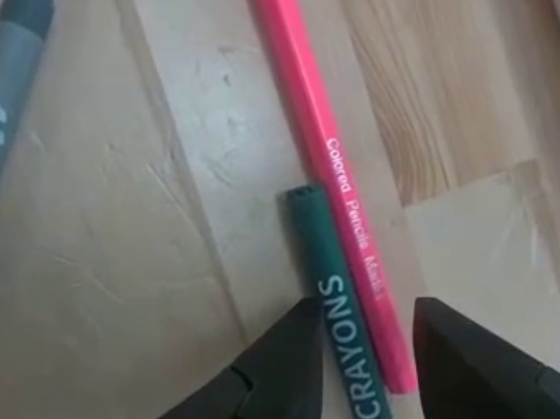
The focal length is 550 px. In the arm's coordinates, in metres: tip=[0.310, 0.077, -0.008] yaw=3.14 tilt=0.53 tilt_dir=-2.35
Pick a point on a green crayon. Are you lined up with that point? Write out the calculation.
Green crayon: pixel (351, 359)
Spot straight below the gripper: (354, 316)
Gap right in the image ~ 0.000 m
Gap up in the image ~ -0.010 m
Image right, in the arm's axes = (cos(yaw), sin(yaw)) = (cos(3.14), sin(3.14)) = (-1.000, 0.002)
Image up, in the arm's axes = (-sin(yaw), cos(yaw)) = (-0.002, -1.000)
Move = gap right * image right + gap up * image up = 0.000 * (-1.000, 0.002) + (-0.010) * (-0.002, -1.000) = (0.000, 0.010) m
Goal = tip + move = (0.310, 0.077) + (0.000, 0.010) = (0.310, 0.087) m
Distance to move = sqrt(0.000**2 + 0.010**2) = 0.010 m
Lined up (within 0.02 m)? 0.010 < 0.02, so yes
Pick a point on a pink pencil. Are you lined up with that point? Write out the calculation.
Pink pencil: pixel (316, 141)
Spot straight below the gripper: (354, 316)
Gap right in the image ~ -0.008 m
Gap up in the image ~ 0.037 m
Image right, in the arm's axes = (cos(yaw), sin(yaw)) = (cos(3.14), sin(3.14)) = (-1.000, 0.002)
Image up, in the arm's axes = (-sin(yaw), cos(yaw)) = (-0.002, -1.000)
Move = gap right * image right + gap up * image up = -0.008 * (-1.000, 0.002) + 0.037 * (-0.002, -1.000) = (0.008, -0.037) m
Goal = tip + move = (0.310, 0.077) + (0.008, -0.037) = (0.318, 0.040) m
Distance to move = sqrt(0.008**2 + (-0.037)**2) = 0.038 m
Lined up (within 0.02 m)? 0.038 >= 0.02, so no
